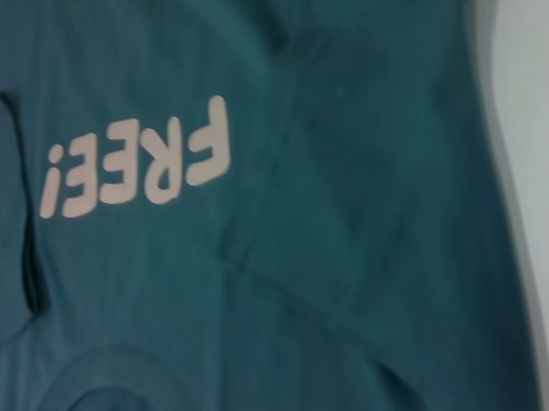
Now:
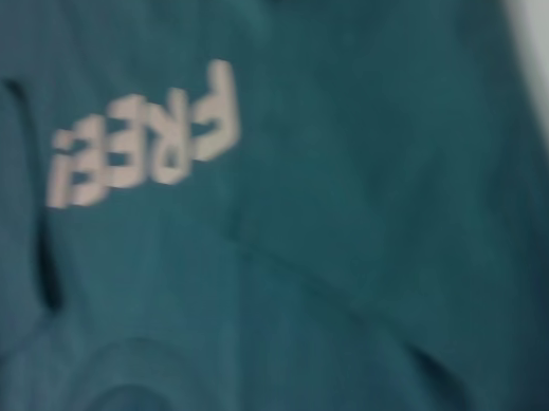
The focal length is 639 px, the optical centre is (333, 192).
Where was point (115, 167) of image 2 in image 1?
[108, 184]
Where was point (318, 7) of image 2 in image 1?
[311, 62]
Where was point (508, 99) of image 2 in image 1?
[469, 160]
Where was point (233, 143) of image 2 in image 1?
[225, 171]
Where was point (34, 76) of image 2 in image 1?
[29, 91]
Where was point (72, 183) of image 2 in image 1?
[64, 196]
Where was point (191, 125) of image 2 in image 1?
[186, 152]
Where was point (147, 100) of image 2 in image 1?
[144, 126]
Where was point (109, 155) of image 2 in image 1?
[103, 173]
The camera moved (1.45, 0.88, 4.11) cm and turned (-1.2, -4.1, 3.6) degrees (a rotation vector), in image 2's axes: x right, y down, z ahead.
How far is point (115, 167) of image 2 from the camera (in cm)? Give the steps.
Same point in image 1: (108, 184)
Lens distortion: small
Without the rotation = (108, 184) rotated by (1.2, 4.1, -3.6) degrees = (158, 183)
Parallax in x = 158 − 115 = 43 px
Pixels from centre = 158 − 333 = -175 px
Depth = (focal length × move right − pixels from centre × move ahead) ÷ parallax = (639 × 1.45 − (-175) × 4.11) ÷ 43 = (926.55 − (-719.25)) ÷ 43 = 1645.8 ÷ 43 = 38.3 cm
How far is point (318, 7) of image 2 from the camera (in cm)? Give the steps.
Same point in image 1: (311, 62)
Lens distortion: small
Without the rotation = (311, 62) rotated by (1.2, 4.1, -3.6) degrees = (348, 48)
Parallax in y = 48 − 7 = 41 px
Pixels from centre = 48 − 192 = -144 px
Depth = (focal length × move down − pixels from centre × move ahead) ÷ parallax = (639 × 0.88 − (-144) × 4.11) ÷ 41 = (562.32 − (-591.84)) ÷ 41 = 1154.16 ÷ 41 = 28.2 cm
